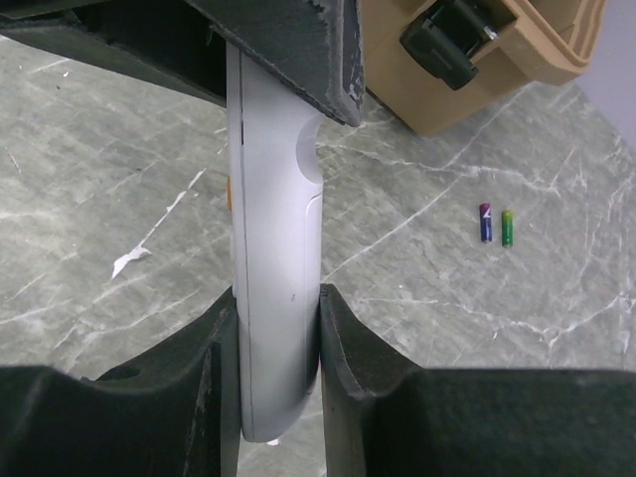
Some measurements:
The surface at (269, 449) sits 33.1 cm from the camera.
The surface at (131, 176) sits 32.6 cm from the camera.
The remote control @ (273, 288) sits 10.9 cm from the camera.
The surface at (47, 91) sits 31.1 cm from the camera.
The batteries @ (508, 229) sits 50.1 cm from the camera.
The surface at (93, 374) sits 28.7 cm from the camera.
Comparing how far the surface at (301, 285) and the surface at (563, 352) are from the camera, the nearer is the surface at (301, 285).
The real-world distance between the remote control @ (273, 288) and the batteries @ (508, 229) is approximately 45.4 cm.
